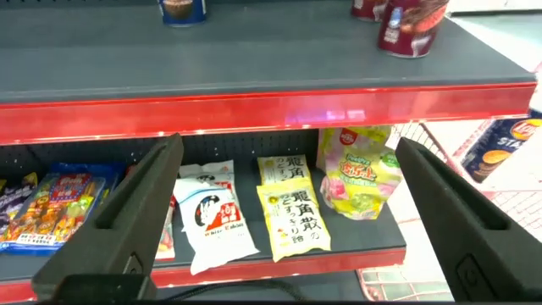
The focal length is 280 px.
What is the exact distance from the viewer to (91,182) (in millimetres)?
612

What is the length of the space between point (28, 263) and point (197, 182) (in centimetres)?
33.8

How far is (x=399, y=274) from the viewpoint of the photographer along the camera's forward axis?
85.2 cm

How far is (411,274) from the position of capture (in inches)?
33.72

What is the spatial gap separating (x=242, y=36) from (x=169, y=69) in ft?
0.380

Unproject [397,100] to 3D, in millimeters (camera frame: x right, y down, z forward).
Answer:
(126, -57, 276)

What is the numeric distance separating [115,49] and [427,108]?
357 mm

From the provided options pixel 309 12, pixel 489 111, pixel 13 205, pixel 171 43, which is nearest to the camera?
pixel 489 111

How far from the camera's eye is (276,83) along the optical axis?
26.5cm

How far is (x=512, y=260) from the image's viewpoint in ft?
0.229

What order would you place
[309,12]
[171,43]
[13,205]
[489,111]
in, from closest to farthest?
[489,111] < [171,43] < [309,12] < [13,205]

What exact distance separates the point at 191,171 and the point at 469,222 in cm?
61.1

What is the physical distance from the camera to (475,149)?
537 mm

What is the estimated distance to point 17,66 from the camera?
29.6cm

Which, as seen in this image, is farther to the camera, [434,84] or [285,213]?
[285,213]

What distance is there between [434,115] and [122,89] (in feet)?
1.020

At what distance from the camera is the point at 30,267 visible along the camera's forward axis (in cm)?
50.6

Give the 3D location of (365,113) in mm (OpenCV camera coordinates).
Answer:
(94, -44, 277)

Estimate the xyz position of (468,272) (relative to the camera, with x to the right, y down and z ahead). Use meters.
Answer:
(0.059, 0.034, 0.082)

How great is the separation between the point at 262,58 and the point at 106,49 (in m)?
0.189

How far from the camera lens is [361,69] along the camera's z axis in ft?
0.958

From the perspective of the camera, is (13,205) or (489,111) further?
(13,205)

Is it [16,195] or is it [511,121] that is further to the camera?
[16,195]
